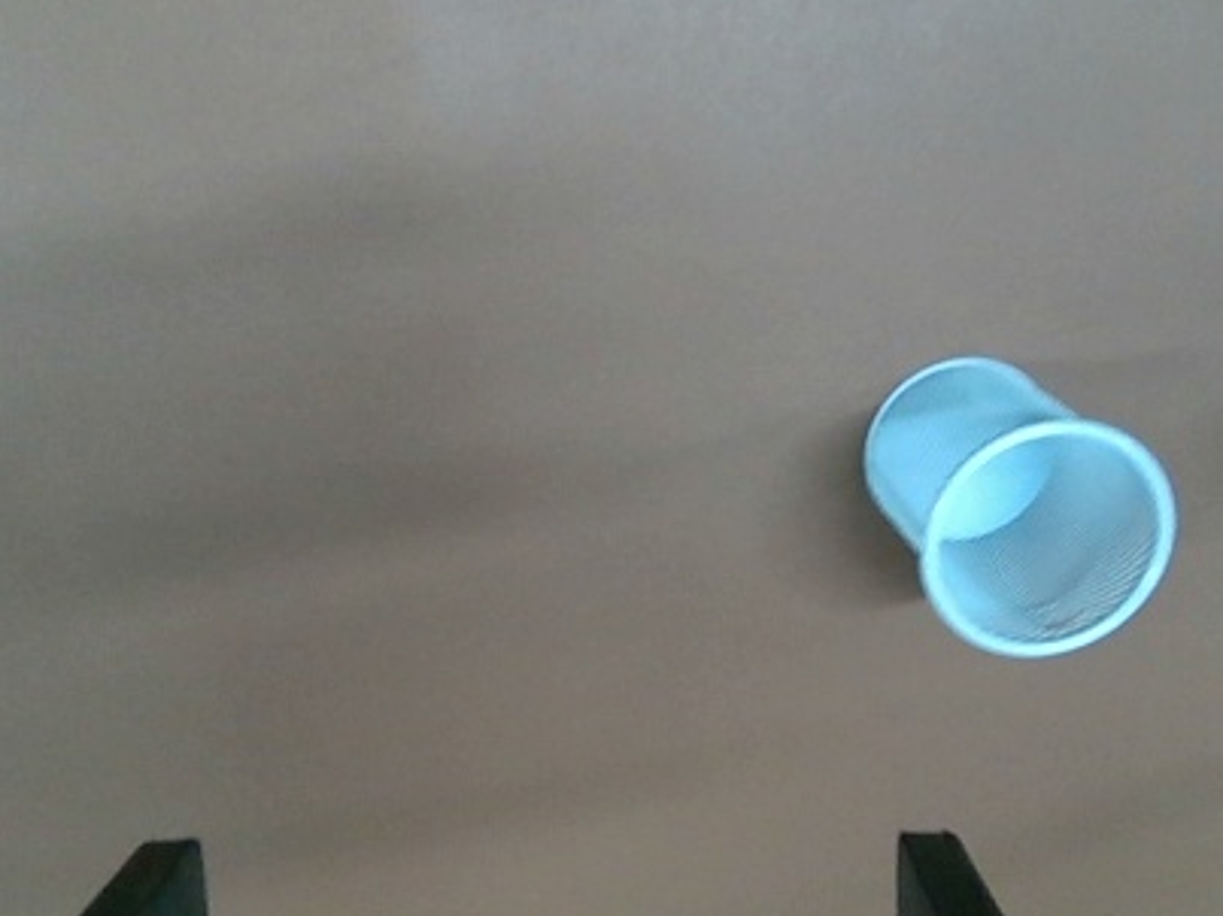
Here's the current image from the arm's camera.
**How long is the blue cup seen at 1033,511 in reality (centimetres)? Digits only.**
12.3

**For the blue cup seen at 1033,511, is its width over 6 centimetres?**
Yes

